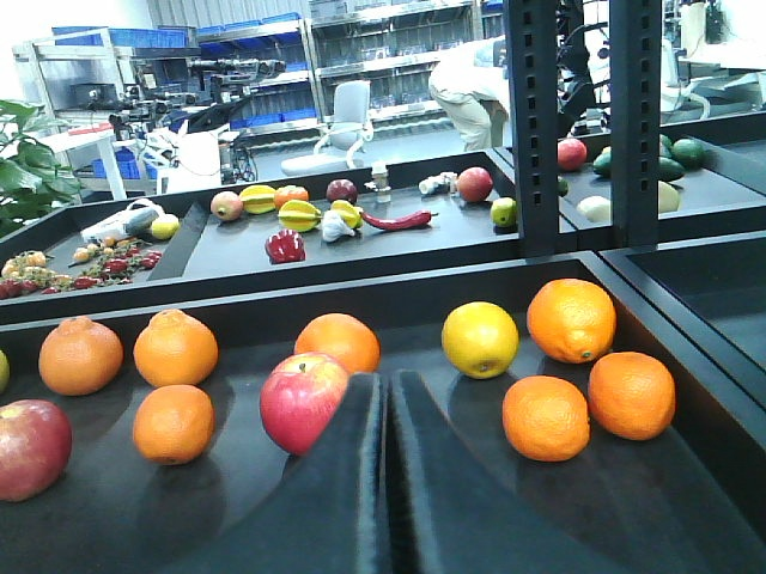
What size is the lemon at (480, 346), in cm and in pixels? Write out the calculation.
Physical size ≈ 8.5 cm
Edge pixels: (480, 301), (480, 378)
Apparent size = 378 - 301 = 77 px
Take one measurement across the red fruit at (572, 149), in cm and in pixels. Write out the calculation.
Physical size ≈ 8.0 cm
Edge pixels: (572, 138), (572, 170)
Apparent size = 170 - 138 = 32 px
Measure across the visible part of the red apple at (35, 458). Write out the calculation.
Physical size ≈ 9.0 cm
Edge pixels: (35, 400), (35, 494)
Apparent size = 494 - 400 = 94 px
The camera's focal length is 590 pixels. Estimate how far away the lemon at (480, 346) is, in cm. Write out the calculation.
Distance = focal length * physical size / apparent size = 590 * 8.5 / 77 = 65.1 cm
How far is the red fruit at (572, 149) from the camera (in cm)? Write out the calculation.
Distance = focal length * physical size / apparent size = 590 * 8.0 / 32 = 147.5 cm
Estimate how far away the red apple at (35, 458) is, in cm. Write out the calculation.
Distance = focal length * physical size / apparent size = 590 * 9.0 / 94 = 56.5 cm
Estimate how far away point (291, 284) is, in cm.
91.7
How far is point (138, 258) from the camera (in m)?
1.236
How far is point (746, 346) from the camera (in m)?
0.661
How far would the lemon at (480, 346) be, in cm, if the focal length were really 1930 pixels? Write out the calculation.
Distance = focal length * physical size / apparent size = 1930 * 8.5 / 77 = 213.1 cm
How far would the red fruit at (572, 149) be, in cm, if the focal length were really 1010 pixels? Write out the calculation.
Distance = focal length * physical size / apparent size = 1010 * 8.0 / 32 = 252.5 cm
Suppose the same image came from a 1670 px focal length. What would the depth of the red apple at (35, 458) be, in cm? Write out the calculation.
Distance = focal length * physical size / apparent size = 1670 * 9.0 / 94 = 159.9 cm
